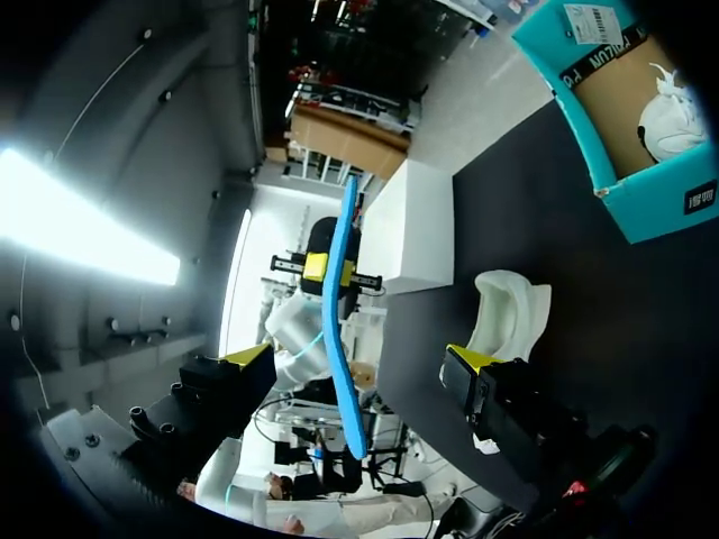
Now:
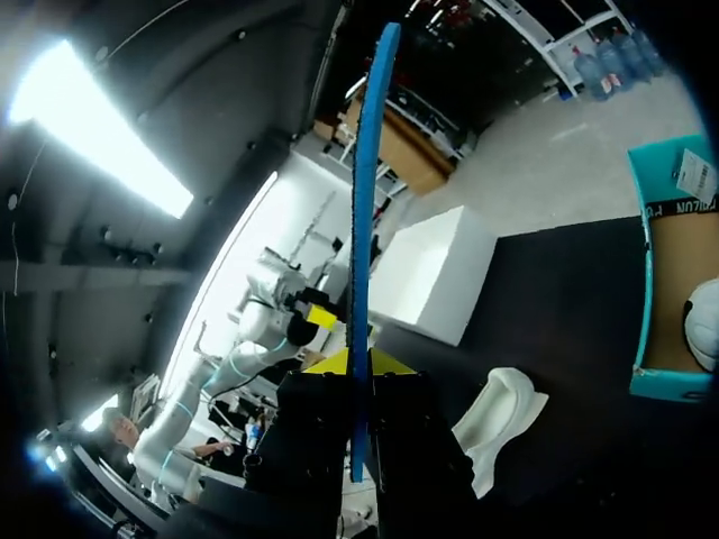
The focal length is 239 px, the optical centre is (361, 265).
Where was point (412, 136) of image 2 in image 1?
[359, 127]
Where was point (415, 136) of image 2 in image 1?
[361, 126]
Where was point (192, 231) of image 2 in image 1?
[191, 293]
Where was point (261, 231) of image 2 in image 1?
[255, 270]
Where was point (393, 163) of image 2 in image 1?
[352, 159]
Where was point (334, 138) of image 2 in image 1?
[289, 158]
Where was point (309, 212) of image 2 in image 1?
[293, 234]
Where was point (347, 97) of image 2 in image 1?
[287, 115]
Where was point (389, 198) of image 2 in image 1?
[361, 193]
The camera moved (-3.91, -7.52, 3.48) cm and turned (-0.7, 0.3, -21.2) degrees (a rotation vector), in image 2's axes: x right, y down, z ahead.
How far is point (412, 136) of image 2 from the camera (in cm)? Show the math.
In image 1: (359, 127)
Lens distortion: too large to triangulate
Depth ≈ 296.7 cm
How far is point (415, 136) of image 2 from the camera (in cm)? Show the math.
In image 1: (361, 126)
Lens distortion: too large to triangulate
Depth ≈ 296.0 cm
